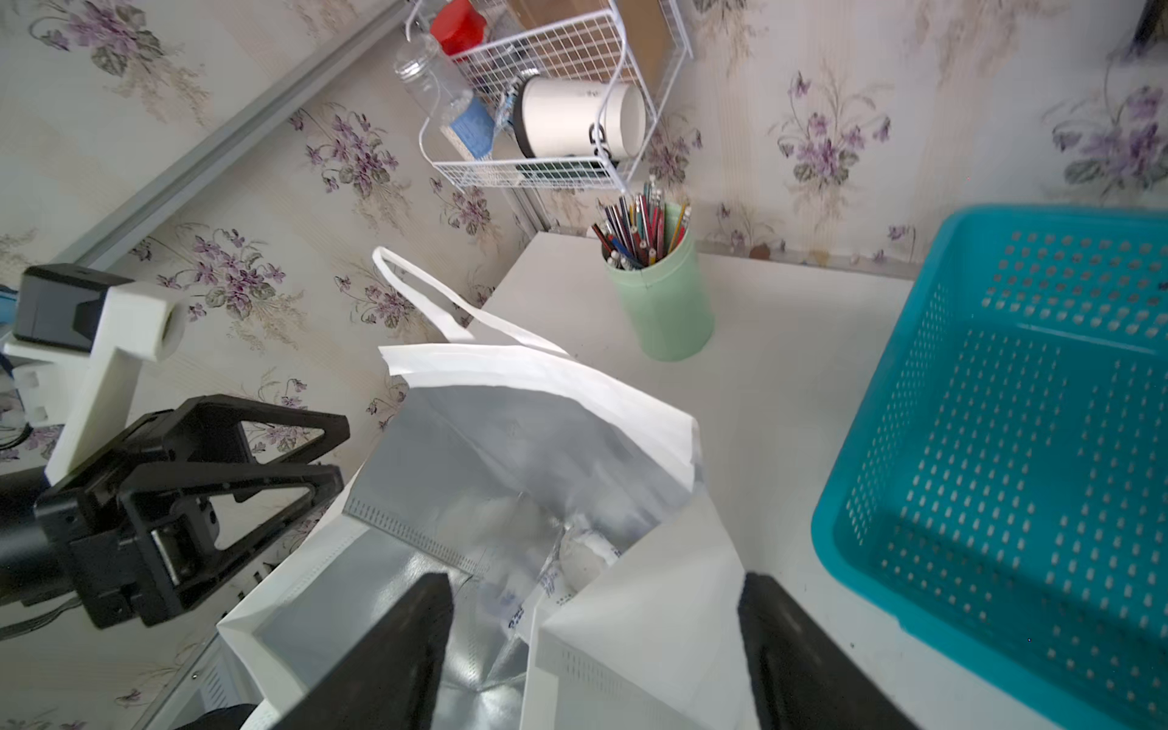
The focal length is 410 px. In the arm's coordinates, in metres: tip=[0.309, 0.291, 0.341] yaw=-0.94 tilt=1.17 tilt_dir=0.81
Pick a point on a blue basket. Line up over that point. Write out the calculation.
Blue basket: pixel (991, 521)
Going straight down, the gripper lands at: (744, 679)
Gap right in the image ≈ 0.214 m
Gap up in the image ≈ 0.095 m
Image right, in the arm's axes = (cos(yaw), sin(yaw)) = (cos(-0.94), sin(-0.94)) = (0.590, -0.808)
Image up, in the arm's axes = (-sin(yaw), cos(yaw)) = (0.808, 0.590)
Move = gap right × image right + gap up × image up = 0.214 × (0.590, -0.808) + 0.095 × (0.808, 0.590) = (0.203, -0.117) m
New position = tip + move = (0.309, 0.291) + (0.203, -0.117) = (0.512, 0.174) m
Distance to move = √(0.203² + (-0.117)²) = 0.234 m
Lined up before moving (within 0.02 m)? 0.234 ≥ 0.02, so no
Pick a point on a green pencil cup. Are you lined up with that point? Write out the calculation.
Green pencil cup: pixel (663, 292)
Going straight down, the gripper lands at: (744, 679)
Gap right in the image ≈ -0.003 m
Gap up in the image ≈ 0.313 m
Image right, in the arm's axes = (cos(yaw), sin(yaw)) = (cos(-0.94), sin(-0.94)) = (0.590, -0.808)
Image up, in the arm's axes = (-sin(yaw), cos(yaw)) = (0.808, 0.590)
Move = gap right × image right + gap up × image up = -0.003 × (0.590, -0.808) + 0.313 × (0.808, 0.590) = (0.251, 0.187) m
New position = tip + move = (0.309, 0.291) + (0.251, 0.187) = (0.560, 0.478) m
Distance to move = √(0.251² + 0.187²) = 0.313 m
Lined up (within 0.02 m)? 0.313 ≥ 0.02, so no
